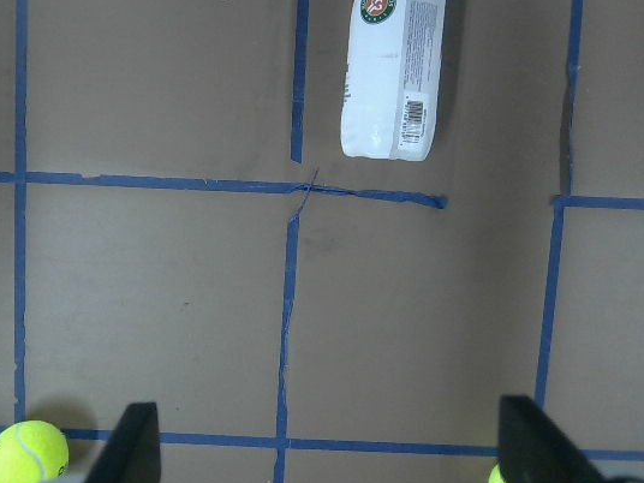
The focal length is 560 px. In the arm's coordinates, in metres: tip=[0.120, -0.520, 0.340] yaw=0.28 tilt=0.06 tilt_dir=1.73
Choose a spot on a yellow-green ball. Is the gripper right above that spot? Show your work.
Yellow-green ball: pixel (29, 454)
Where the gripper would land: (297, 259)
Offset right in the picture ≈ -0.228 m
Offset up in the picture ≈ -0.153 m
Picture right, in the arm's axes = (cos(yaw), sin(yaw)) = (cos(0.28), sin(0.28)) = (0.961, 0.276)
Picture up, in the arm's axes = (-sin(yaw), cos(yaw)) = (-0.276, 0.961)
Move = offset right × picture right + offset up × picture up = -0.228 × (0.961, 0.276) + (-0.153) × (-0.276, 0.961) = (-0.177, -0.210) m
Target = tip + move = (0.120, -0.520) + (-0.177, -0.210) = (-0.057, -0.730) m
Length of the move = √((-0.177)² + (-0.210)²) = 0.275 m
Lined up (within 0.02 m)? 0.275 ≥ 0.02, so no
